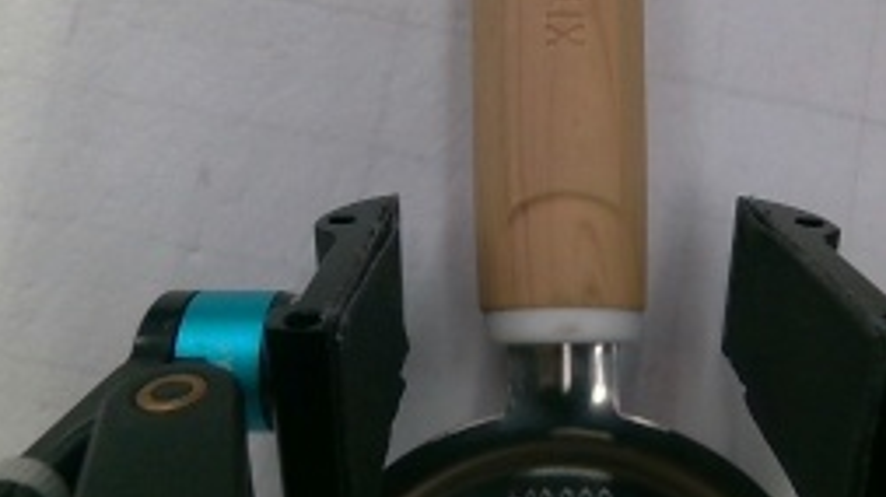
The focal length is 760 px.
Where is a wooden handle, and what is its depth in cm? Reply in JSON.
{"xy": [562, 64], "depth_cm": 9.4}
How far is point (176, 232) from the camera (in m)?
0.106
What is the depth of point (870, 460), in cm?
6.6
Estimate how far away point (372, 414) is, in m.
0.075
